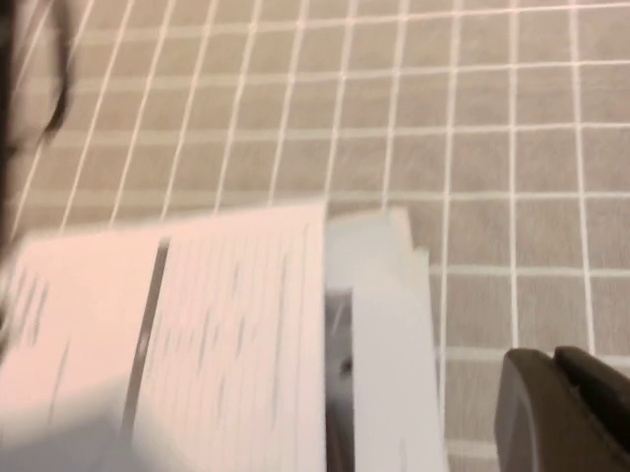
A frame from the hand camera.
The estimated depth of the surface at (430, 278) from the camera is 39.5 centimeters.
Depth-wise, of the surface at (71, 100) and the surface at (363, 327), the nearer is the surface at (363, 327).
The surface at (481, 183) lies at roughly 41.5 centimeters from the camera.
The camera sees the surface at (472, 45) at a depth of 46.7 centimeters.
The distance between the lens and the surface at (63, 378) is 38.9 centimeters.
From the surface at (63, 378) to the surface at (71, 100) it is 26.3 centimeters.
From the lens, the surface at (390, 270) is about 39.2 centimeters away.
